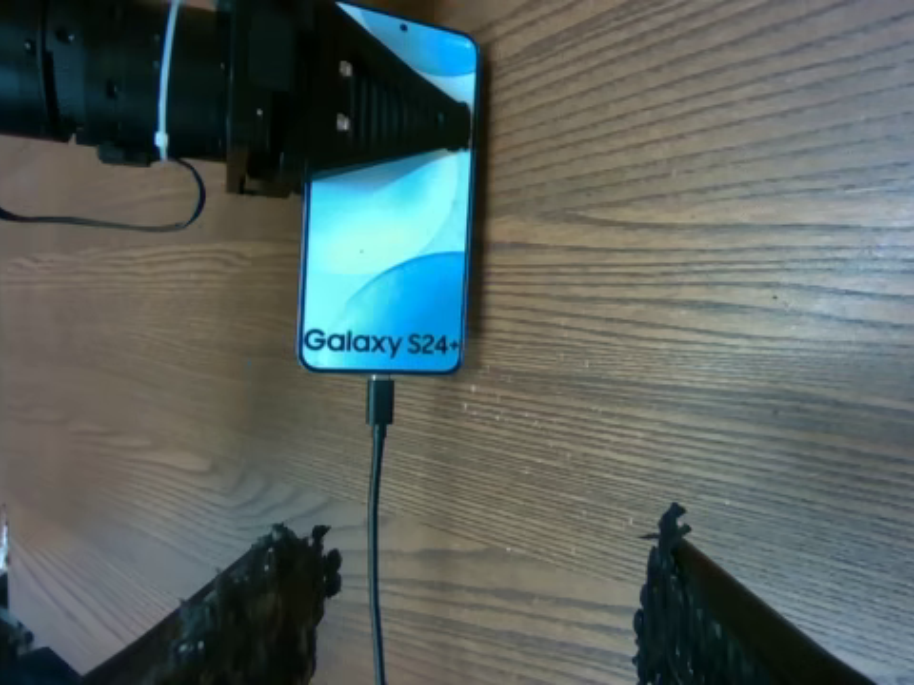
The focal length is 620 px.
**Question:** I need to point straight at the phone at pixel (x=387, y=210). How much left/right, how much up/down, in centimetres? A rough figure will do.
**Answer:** left by 5 and up by 1

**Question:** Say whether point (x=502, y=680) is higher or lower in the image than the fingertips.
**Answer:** lower

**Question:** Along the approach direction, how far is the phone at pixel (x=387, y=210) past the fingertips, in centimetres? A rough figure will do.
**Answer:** 20

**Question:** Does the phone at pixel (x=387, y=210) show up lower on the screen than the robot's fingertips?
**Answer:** no

